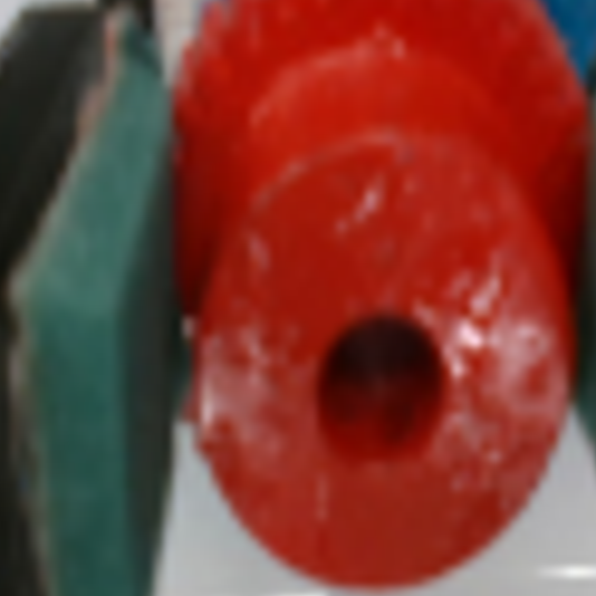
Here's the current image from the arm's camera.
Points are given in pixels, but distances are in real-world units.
Q1. Compute the norm of the vector from the point at (485,591) to the point at (206,562). Round it. Use a full sentence.
A1. distance from the point at (485,591) to the point at (206,562) is roughly 5 inches

Q2. Depth to the point at (485,591), please. Round it. Use a full sentence.
A2. The image puts the point at (485,591) at a depth of 12 inches.

Q3. camera to the point at (197,591) distance pls
Round it. Use a full sentence.
A3. The point at (197,591) lies at roughly 12 inches from the camera.

